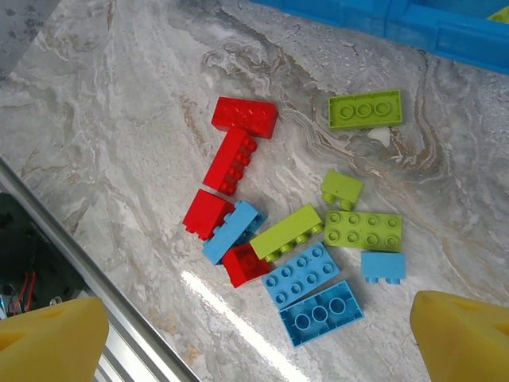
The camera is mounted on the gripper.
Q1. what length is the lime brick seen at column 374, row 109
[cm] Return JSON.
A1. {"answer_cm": 6.4}

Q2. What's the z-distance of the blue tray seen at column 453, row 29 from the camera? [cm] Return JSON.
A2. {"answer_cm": 23.5}

